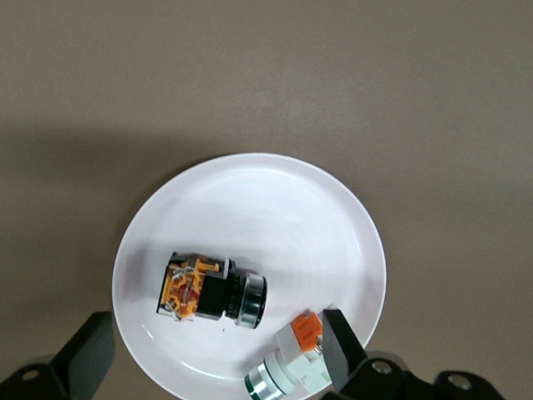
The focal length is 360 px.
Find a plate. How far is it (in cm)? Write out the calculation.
Position in the image: (270, 212)
Endpoints: (123, 338), (365, 210)
Size in pixels = sqrt((365 - 123)^2 + (338 - 210)^2) = 274 px
Actual size: about 18.3 cm
Distance from the camera = focal length * actual size / size in pixels = 360 * 18.3 / 274 = 24.0 cm
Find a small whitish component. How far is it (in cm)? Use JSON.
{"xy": [297, 364], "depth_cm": 22.9}
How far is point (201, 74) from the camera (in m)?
0.228
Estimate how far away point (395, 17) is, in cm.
23.5
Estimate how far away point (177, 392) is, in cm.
24.5
